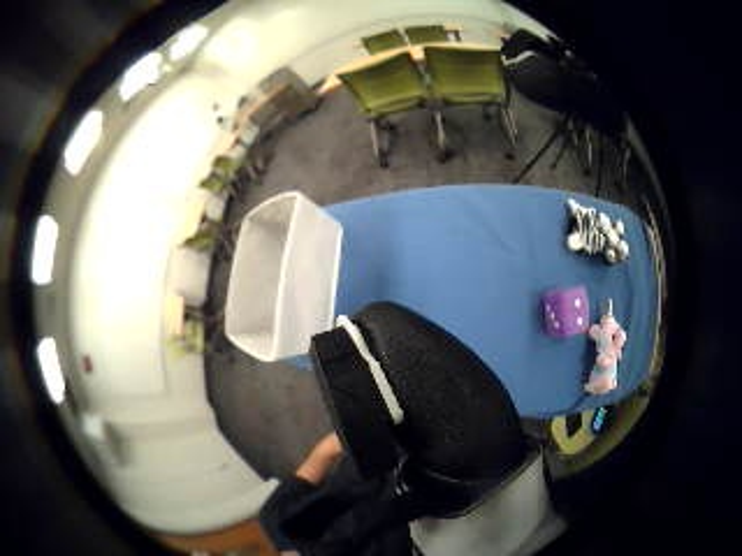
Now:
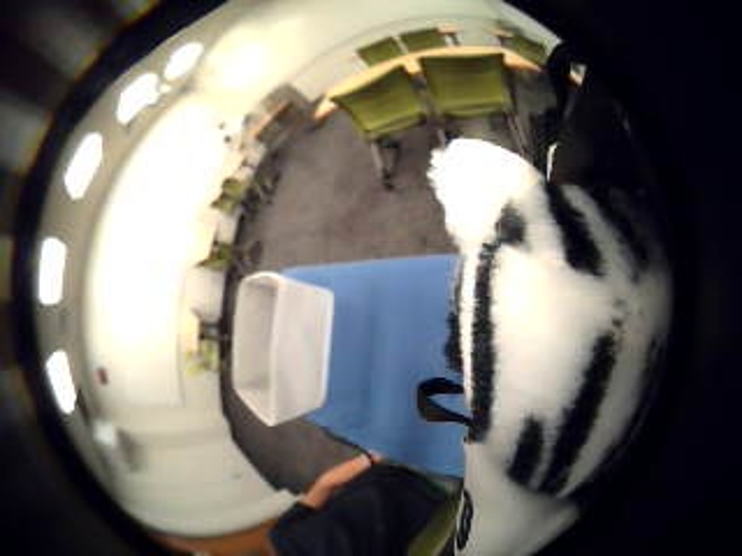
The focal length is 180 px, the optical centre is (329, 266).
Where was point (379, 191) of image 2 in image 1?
[375, 168]
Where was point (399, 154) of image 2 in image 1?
[395, 136]
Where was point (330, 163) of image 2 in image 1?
[325, 143]
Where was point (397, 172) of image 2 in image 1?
[393, 152]
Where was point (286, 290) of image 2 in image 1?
[300, 208]
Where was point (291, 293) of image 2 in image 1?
[305, 211]
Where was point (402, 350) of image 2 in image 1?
[418, 272]
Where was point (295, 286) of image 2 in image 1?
[309, 205]
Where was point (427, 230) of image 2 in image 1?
hidden
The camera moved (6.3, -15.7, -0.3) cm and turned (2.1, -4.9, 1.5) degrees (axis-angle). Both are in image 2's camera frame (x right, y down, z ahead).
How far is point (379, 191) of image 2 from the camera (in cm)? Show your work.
Same point in image 1: (375, 168)
Lens distortion: too large to triangulate
Depth by eye: about 124.2 cm
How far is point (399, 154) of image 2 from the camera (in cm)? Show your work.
Same point in image 1: (395, 136)
Lens distortion: too large to triangulate
Depth by eye: about 121.2 cm
